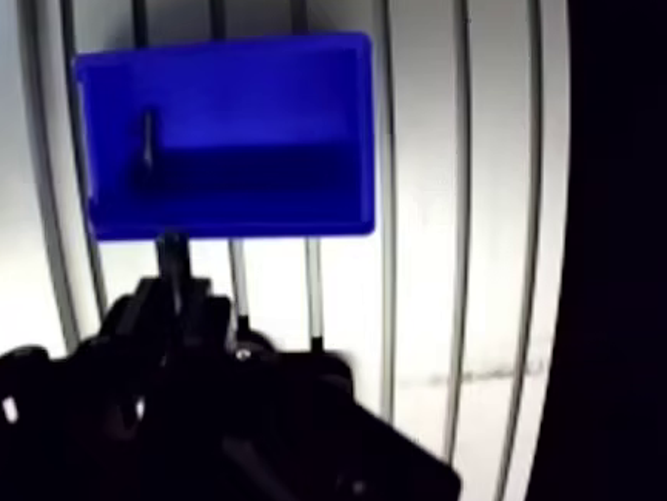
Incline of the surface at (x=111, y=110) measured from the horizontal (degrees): 54
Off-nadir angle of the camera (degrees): 19
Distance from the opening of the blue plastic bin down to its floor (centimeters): 7.0
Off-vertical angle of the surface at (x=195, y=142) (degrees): 87
